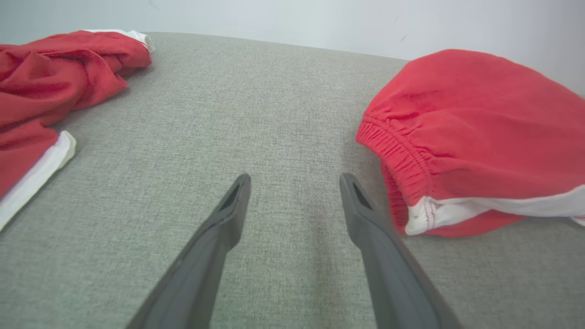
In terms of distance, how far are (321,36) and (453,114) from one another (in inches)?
19.91

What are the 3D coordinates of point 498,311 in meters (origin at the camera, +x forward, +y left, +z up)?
(0.124, -0.121, -0.082)

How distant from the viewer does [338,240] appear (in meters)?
0.138

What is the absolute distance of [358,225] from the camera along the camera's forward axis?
0.083 metres

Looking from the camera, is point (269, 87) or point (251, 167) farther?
point (269, 87)

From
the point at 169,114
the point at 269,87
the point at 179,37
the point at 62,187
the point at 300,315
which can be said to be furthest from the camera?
the point at 179,37

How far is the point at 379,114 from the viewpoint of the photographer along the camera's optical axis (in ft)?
0.471

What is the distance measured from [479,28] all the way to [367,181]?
638mm

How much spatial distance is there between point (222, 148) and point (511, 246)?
0.220 m

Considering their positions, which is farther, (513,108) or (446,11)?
(446,11)

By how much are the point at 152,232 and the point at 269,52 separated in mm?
280

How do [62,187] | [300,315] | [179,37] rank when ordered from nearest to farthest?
[300,315], [62,187], [179,37]

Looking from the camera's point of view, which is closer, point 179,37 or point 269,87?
point 269,87

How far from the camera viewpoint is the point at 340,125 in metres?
0.204

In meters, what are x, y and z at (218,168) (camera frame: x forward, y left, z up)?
(0.160, 0.054, 0.004)

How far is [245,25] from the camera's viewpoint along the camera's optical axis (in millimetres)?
534

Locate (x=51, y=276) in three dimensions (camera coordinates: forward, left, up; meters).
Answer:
(0.110, 0.131, -0.055)

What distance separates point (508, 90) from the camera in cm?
16.8

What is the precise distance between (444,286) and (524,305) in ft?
0.176

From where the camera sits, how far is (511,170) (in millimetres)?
125

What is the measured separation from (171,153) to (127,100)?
9.1 centimetres

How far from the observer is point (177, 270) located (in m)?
0.062

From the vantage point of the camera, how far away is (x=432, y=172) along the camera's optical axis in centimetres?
11.7
